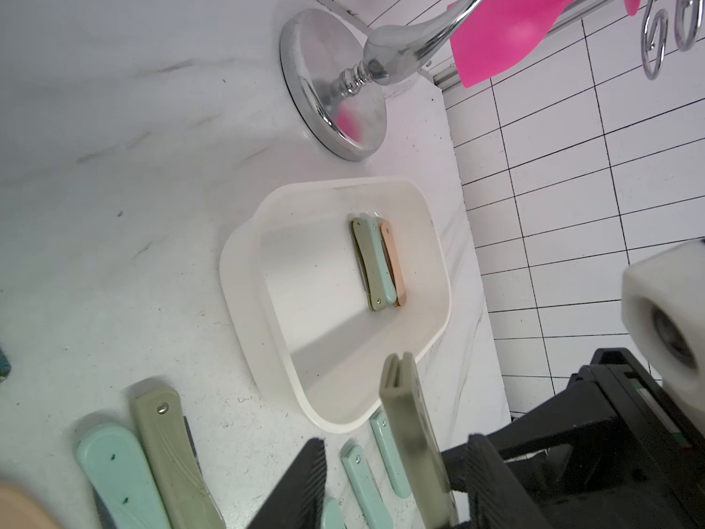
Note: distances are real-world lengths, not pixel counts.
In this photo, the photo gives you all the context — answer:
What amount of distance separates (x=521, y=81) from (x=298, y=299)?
2.022ft

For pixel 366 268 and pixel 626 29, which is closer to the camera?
pixel 366 268

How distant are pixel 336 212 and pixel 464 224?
403 millimetres

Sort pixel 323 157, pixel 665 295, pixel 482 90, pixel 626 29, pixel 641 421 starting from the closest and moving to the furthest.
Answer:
1. pixel 665 295
2. pixel 641 421
3. pixel 323 157
4. pixel 626 29
5. pixel 482 90

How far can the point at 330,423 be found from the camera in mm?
207

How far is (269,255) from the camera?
27.2 centimetres

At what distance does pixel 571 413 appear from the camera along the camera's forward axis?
0.123 m

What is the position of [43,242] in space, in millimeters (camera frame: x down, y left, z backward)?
(-10, 153, -176)

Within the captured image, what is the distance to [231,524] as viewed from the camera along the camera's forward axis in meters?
0.214

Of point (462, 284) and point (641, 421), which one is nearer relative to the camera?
point (641, 421)

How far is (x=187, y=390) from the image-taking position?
210mm

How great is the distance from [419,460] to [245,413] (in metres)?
0.176

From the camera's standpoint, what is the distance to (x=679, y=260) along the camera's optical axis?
0.259 ft

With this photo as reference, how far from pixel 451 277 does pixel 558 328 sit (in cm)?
26.2

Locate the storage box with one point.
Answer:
[240, 299]

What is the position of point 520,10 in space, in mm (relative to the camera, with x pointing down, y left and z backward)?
(-237, -168, -304)

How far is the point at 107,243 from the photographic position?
19.4 cm

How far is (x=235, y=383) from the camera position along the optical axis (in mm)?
232
